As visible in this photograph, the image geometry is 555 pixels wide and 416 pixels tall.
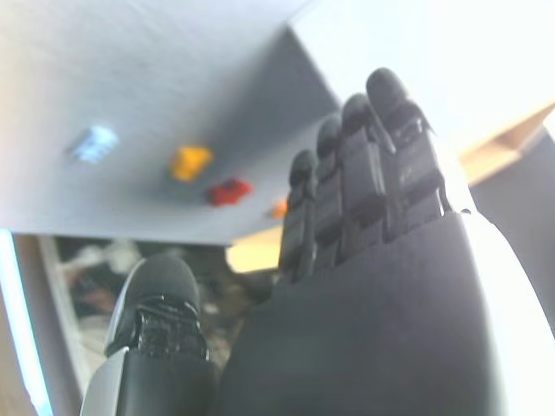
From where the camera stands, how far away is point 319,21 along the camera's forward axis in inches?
10.04

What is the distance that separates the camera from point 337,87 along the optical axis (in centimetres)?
24.0

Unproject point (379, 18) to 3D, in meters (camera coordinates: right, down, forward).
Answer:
(0.074, -0.138, 0.235)

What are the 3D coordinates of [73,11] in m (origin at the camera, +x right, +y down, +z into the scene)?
(-0.118, -0.115, 0.202)

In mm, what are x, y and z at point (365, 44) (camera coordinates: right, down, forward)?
(64, -119, 236)

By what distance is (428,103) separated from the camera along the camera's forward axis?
0.209 metres

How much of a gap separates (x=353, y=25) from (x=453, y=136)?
0.376 ft

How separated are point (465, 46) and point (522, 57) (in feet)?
0.116

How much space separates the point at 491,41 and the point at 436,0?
5.0 cm

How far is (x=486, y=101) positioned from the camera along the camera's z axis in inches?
7.71

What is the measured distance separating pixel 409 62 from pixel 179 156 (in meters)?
0.248

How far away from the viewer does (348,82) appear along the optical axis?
23.7 centimetres

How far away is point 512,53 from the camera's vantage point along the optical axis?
0.196 metres

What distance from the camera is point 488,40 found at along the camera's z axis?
0.203 metres

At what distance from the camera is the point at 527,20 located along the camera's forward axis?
0.645 feet

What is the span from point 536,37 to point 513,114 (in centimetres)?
5.6

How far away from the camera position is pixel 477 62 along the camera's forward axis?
203mm
